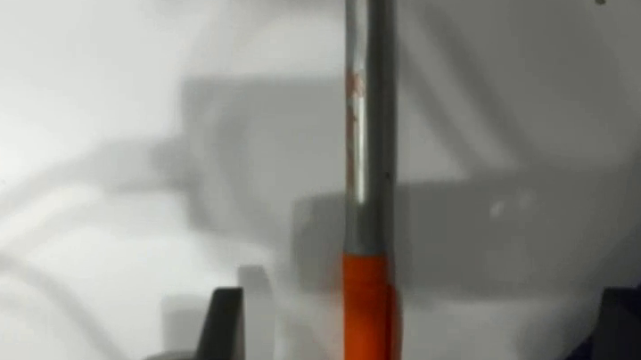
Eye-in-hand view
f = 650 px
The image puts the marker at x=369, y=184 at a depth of 0.177 m.
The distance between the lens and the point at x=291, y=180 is 0.180 m.
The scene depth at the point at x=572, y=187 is 0.184 m.
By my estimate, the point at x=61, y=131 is 0.173 m from the camera.
